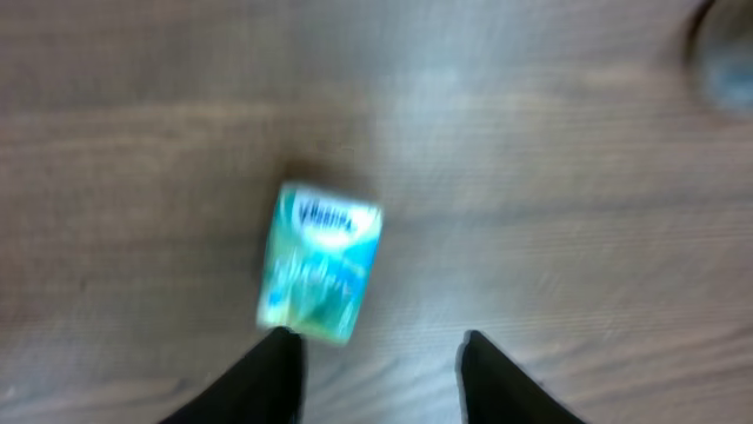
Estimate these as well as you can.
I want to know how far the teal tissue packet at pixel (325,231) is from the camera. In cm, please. It's 18.8 cm away.
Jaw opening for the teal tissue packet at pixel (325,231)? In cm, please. Somewhere near 5.3 cm.
